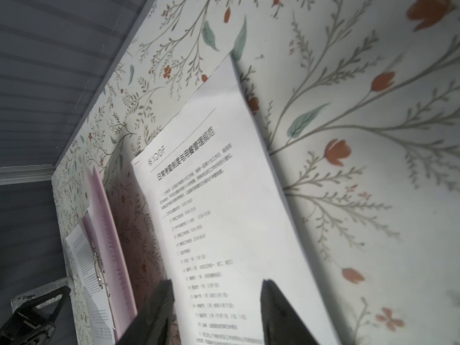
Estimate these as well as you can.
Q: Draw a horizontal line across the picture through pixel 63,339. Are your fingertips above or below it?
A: In the picture, the fingertips are above pixel 63,339.
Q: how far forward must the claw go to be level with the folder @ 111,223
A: Approx. 6.2 inches.
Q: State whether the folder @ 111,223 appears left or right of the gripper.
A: It's left for the folder @ 111,223.
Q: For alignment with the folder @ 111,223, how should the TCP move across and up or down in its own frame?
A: It's 5.4 inches to the left and 3.6 inches down.
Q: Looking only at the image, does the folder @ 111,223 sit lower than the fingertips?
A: No.
